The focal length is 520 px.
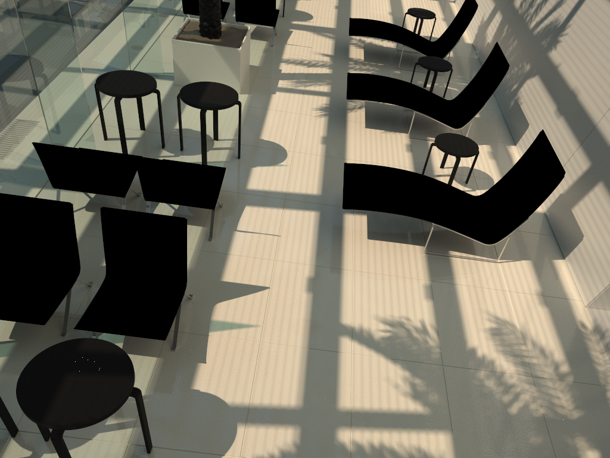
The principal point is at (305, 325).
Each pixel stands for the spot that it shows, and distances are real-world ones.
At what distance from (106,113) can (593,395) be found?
6797 mm

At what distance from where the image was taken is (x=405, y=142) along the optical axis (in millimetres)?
7464

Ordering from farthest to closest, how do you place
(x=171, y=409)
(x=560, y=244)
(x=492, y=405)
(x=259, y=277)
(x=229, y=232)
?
1. (x=560, y=244)
2. (x=229, y=232)
3. (x=259, y=277)
4. (x=492, y=405)
5. (x=171, y=409)

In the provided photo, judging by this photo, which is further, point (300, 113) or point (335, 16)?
point (335, 16)

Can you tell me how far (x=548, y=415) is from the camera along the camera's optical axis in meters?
4.40

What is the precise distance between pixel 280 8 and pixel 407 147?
5.78 meters

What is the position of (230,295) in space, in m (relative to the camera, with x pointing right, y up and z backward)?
(-0.71, 0.29, -4.95)

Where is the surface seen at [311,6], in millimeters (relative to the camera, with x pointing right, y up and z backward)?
(149, 6920, -11262)

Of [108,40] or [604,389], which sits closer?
[604,389]

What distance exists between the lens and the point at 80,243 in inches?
206

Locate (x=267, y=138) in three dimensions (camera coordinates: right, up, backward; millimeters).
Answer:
(-509, 2565, -7104)

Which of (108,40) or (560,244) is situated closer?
(560,244)

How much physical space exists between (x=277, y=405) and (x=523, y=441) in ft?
6.58

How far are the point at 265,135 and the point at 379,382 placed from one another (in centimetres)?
428

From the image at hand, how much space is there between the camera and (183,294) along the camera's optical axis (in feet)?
14.8

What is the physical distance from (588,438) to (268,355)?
274 centimetres

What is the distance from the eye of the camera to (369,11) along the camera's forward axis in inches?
452

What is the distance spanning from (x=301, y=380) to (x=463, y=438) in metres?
1.38

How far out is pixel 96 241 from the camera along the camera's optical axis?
5.27 m

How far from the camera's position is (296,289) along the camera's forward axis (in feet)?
16.8

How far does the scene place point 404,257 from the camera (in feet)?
18.5

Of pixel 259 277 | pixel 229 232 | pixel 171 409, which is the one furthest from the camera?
pixel 229 232

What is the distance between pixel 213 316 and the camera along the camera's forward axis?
4.74 metres
